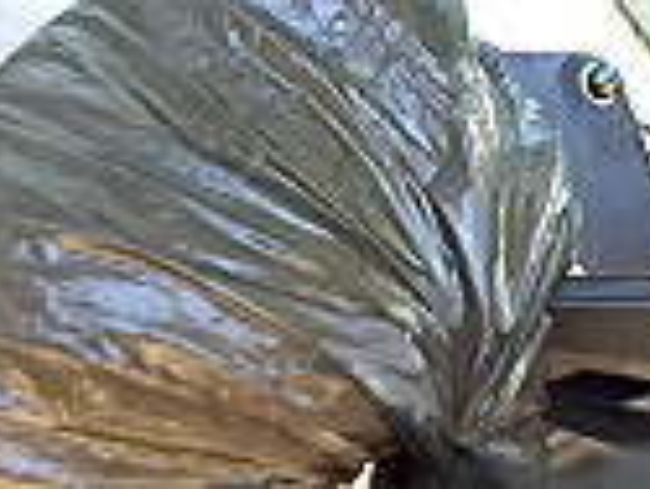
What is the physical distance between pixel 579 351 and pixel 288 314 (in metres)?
0.14

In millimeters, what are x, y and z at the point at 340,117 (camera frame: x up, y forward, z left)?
(39, 146, -5)

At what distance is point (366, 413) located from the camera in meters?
0.12

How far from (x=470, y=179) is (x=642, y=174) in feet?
1.83

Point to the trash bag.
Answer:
(221, 221)

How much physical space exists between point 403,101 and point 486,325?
76 mm

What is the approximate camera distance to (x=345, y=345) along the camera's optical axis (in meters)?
0.12

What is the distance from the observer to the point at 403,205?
0.14 metres

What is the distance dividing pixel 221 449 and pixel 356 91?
112mm

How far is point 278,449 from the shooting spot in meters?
0.12

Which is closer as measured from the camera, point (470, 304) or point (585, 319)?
point (470, 304)

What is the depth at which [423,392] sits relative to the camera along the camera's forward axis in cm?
12.0

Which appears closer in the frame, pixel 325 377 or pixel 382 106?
pixel 325 377

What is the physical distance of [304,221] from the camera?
129 millimetres

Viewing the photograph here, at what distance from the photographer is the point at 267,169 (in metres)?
0.13

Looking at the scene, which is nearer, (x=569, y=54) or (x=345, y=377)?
(x=345, y=377)

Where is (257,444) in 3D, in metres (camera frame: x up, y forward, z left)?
(-0.051, 0.120, 0.017)

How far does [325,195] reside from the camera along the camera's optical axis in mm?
133
